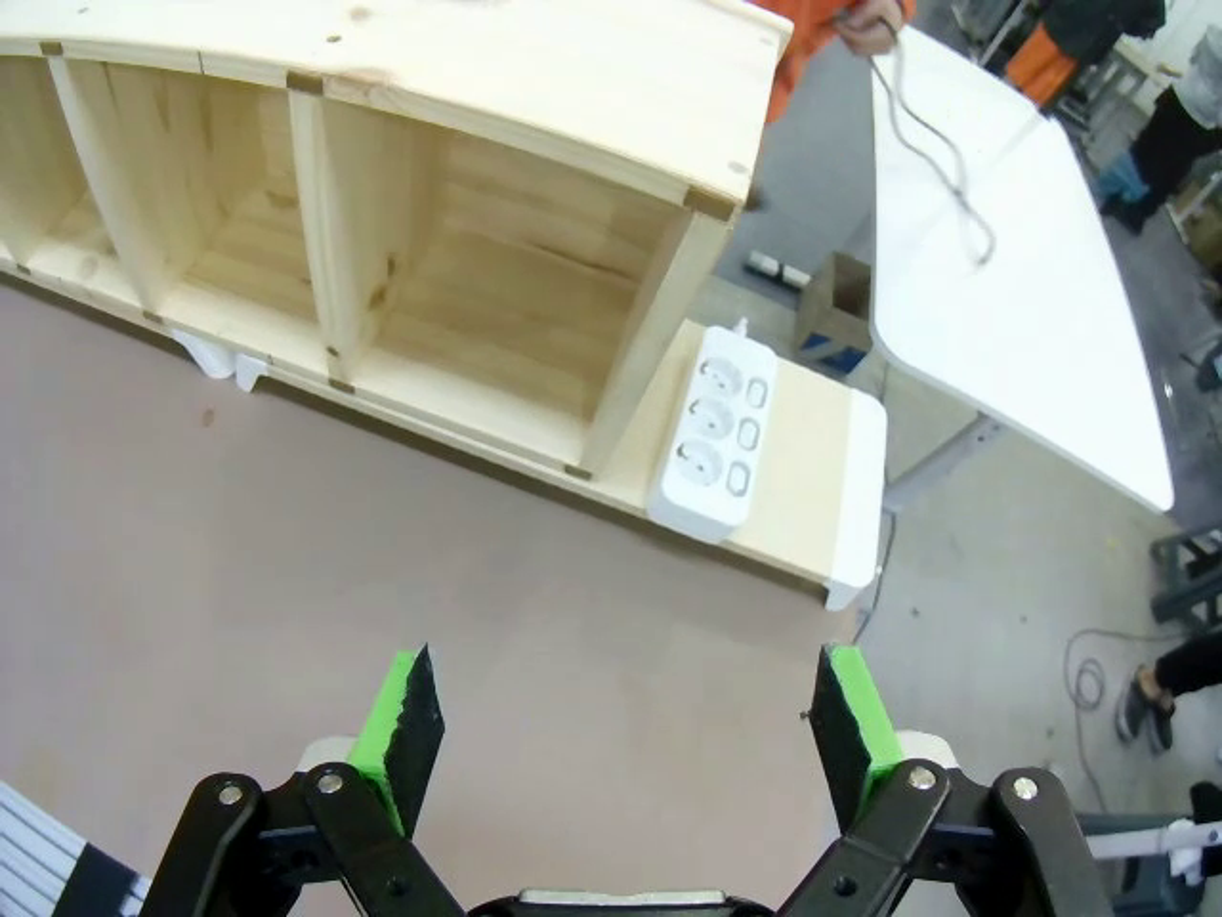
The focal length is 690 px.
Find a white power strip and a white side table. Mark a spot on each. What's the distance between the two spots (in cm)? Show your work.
White power strip: pixel (713, 423), depth: about 52.1 cm
White side table: pixel (1032, 325), depth: about 87.7 cm
Difference in the image plane: about 57.5 cm
Depth difference = 87.7 - 52.1 = 35.6 cm
Straight-line distance = sqrt(difference in the image plane^2 + depth difference^2) = sqrt(57.5^2 + 35.6^2) = 67.6 cm
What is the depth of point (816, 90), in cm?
272.3
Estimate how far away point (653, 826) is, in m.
0.47
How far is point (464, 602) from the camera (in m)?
0.51
